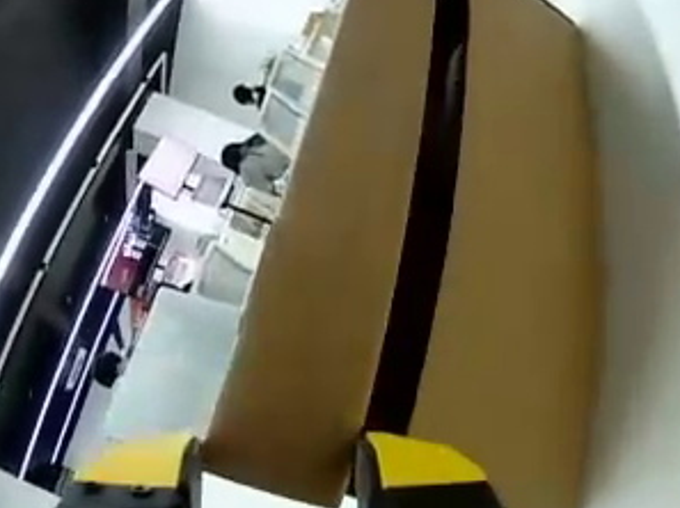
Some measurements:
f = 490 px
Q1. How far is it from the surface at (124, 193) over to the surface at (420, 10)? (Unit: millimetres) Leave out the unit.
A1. 5534

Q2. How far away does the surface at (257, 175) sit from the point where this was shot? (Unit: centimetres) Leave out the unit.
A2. 338.1

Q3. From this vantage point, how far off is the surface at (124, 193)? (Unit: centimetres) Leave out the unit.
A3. 510.4

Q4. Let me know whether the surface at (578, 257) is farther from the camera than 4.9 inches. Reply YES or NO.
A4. YES

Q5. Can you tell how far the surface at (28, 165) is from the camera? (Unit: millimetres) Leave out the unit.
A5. 3362

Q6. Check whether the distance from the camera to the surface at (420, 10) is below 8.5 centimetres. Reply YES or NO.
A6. NO

